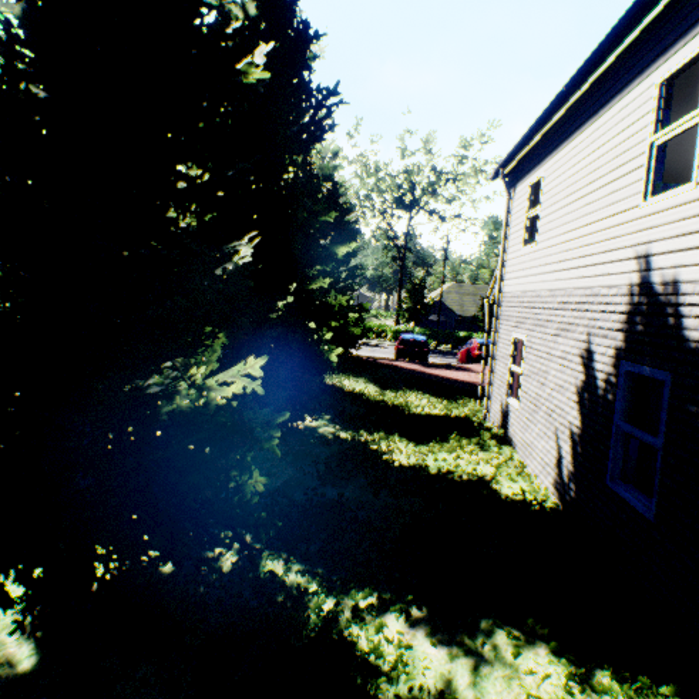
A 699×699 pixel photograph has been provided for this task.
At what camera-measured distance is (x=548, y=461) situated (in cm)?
830

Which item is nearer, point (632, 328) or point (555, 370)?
point (632, 328)

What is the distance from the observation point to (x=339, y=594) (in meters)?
5.87

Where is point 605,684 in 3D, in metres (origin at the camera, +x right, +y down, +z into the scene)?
(2.06, 2.70, 4.16)

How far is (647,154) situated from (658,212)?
87cm

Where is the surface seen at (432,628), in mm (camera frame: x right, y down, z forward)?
(836, 2910, 5161)

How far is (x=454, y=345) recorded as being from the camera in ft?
163

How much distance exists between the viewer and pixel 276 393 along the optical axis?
32.3 ft

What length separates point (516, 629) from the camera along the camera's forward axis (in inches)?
196

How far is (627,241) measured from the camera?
20.1 feet

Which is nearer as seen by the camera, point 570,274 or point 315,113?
point 570,274

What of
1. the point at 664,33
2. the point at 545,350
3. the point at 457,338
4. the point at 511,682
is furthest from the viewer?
the point at 457,338

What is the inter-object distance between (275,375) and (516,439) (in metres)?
5.31

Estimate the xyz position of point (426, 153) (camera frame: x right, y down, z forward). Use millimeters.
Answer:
(7110, -18594, 42201)

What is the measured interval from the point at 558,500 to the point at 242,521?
4996 millimetres

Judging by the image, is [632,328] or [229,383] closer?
[632,328]

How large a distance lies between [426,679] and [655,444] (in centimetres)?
341

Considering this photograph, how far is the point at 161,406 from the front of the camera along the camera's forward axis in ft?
20.6

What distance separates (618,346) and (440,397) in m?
9.43

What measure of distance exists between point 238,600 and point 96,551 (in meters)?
2.32

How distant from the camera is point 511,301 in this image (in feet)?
37.2

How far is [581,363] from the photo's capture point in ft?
23.8

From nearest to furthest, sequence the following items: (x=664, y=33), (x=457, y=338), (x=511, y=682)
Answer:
(x=511, y=682), (x=664, y=33), (x=457, y=338)
